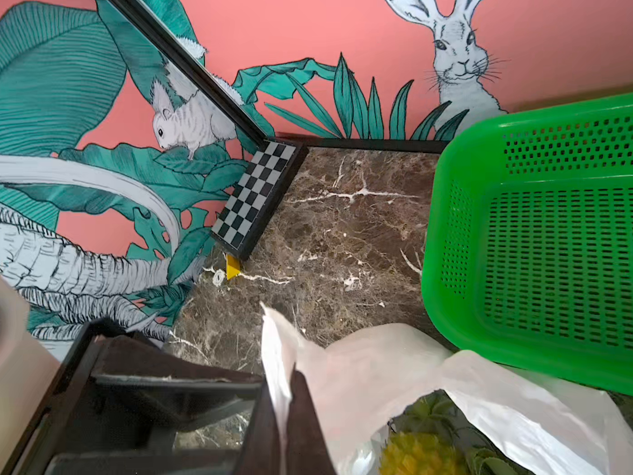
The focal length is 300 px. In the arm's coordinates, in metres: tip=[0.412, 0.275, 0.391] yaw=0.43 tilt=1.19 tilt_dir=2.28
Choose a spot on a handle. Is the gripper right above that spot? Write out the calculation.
Handle: pixel (273, 357)
Where the gripper would land: (464, 438)
Offset right in the image ≈ 0.002 m
Offset up in the image ≈ 0.006 m
Image right, in the arm's axes = (cos(yaw), sin(yaw)) = (cos(0.43), sin(0.43)) = (0.909, 0.417)
Image up, in the arm's axes = (-sin(yaw), cos(yaw)) = (-0.417, 0.909)
Move = offset right × image right + offset up × image up = 0.002 × (0.909, 0.417) + 0.006 × (-0.417, 0.909) = (-0.001, 0.006) m
Target = tip + move = (0.412, 0.275) + (-0.001, 0.006) = (0.411, 0.281) m
Length of the move = √((-0.001)² + 0.006²) = 0.006 m
Lined up (within 0.02 m)? 0.006 < 0.02, so yes
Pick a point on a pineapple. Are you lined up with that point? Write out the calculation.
Pineapple: pixel (422, 453)
Where the gripper would land: (464, 438)
Offset right in the image ≈ -0.034 m
Offset up in the image ≈ -0.012 m
Image right, in the arm's axes = (cos(yaw), sin(yaw)) = (cos(0.43), sin(0.43)) = (0.909, 0.417)
Image up, in the arm's axes = (-sin(yaw), cos(yaw)) = (-0.417, 0.909)
Move = offset right × image right + offset up × image up = -0.034 × (0.909, 0.417) + (-0.012) × (-0.417, 0.909) = (-0.026, -0.025) m
Target = tip + move = (0.412, 0.275) + (-0.026, -0.025) = (0.386, 0.250) m
Length of the move = √((-0.026)² + (-0.025)²) = 0.036 m
Lined up (within 0.02 m)? 0.036 ≥ 0.02, so no
